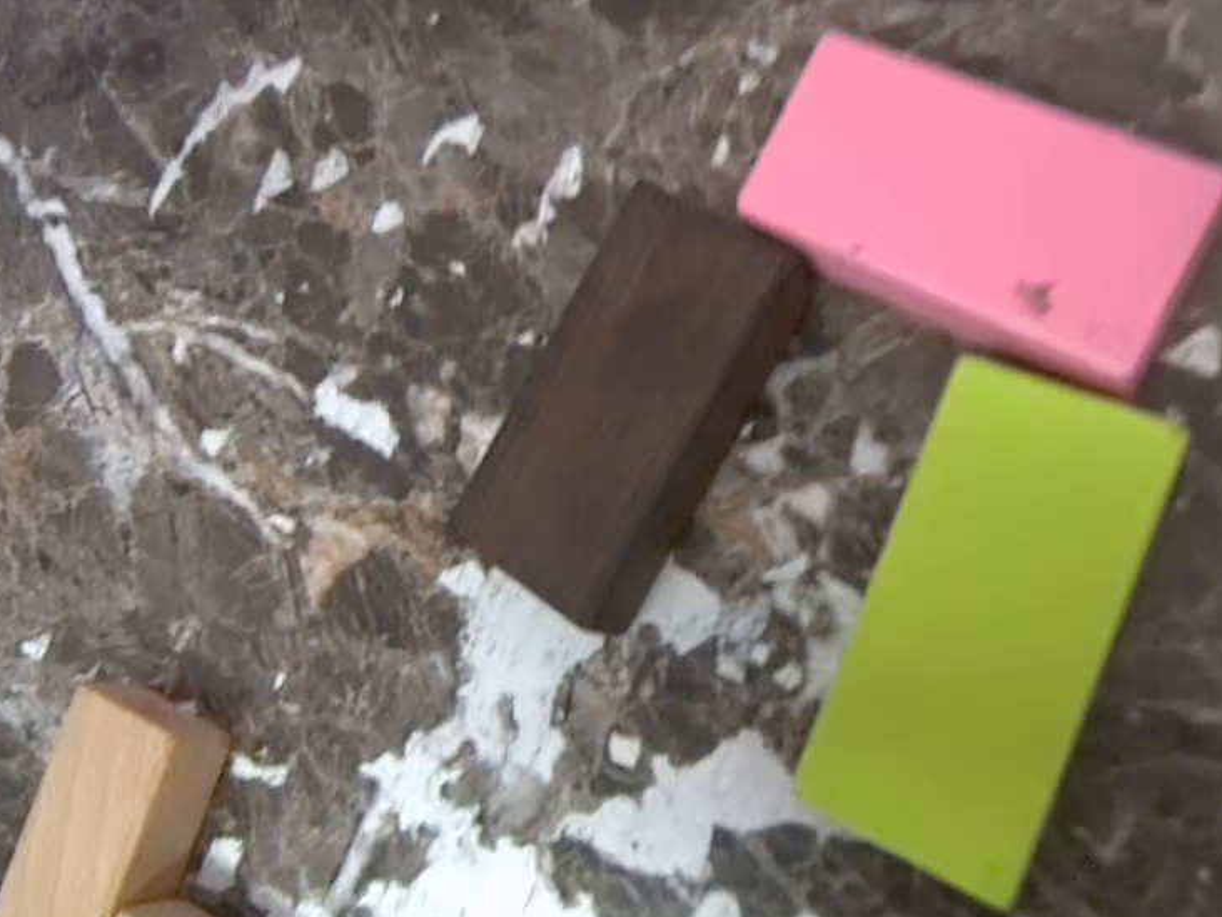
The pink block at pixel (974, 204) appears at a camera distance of 154 mm.
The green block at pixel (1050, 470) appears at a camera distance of 144 mm.
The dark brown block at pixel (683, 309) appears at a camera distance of 166 mm.
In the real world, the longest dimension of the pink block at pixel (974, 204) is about 60 mm.
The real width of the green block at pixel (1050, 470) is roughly 29 mm.
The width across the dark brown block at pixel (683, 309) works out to 31 mm.
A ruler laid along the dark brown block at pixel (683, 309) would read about 59 mm.
